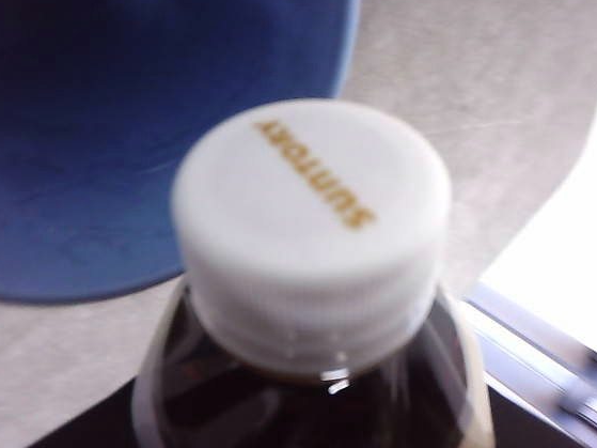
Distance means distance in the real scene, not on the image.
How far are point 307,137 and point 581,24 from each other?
0.50 meters

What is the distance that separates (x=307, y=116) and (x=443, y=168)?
0.37 m

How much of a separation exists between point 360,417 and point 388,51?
248 millimetres

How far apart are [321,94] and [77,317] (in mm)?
152

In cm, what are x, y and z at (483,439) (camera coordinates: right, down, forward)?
(2.8, 3.3, 7.3)

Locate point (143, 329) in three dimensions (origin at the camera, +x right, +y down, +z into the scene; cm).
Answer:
(-8.3, 5.7, 26.1)

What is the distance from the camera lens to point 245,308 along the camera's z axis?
0.227 ft

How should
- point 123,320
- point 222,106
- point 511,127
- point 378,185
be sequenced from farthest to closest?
point 511,127 → point 123,320 → point 222,106 → point 378,185

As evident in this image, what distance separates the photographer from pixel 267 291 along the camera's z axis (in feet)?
0.22

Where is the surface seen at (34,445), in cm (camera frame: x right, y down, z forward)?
(-3.9, 3.3, 7.3)

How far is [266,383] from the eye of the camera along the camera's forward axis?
76 millimetres

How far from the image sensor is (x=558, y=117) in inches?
21.70

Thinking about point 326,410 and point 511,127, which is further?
point 511,127

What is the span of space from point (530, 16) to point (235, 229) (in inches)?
15.73

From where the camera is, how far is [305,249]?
0.07 meters

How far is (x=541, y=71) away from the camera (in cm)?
44.8

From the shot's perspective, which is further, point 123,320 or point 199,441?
point 123,320

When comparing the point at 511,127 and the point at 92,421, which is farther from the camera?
the point at 511,127

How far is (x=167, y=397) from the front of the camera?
79mm

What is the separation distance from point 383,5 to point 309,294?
23.3 centimetres

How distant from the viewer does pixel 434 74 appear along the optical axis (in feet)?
1.07

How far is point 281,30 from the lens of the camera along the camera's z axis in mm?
197

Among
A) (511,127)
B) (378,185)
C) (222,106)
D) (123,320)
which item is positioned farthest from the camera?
(511,127)
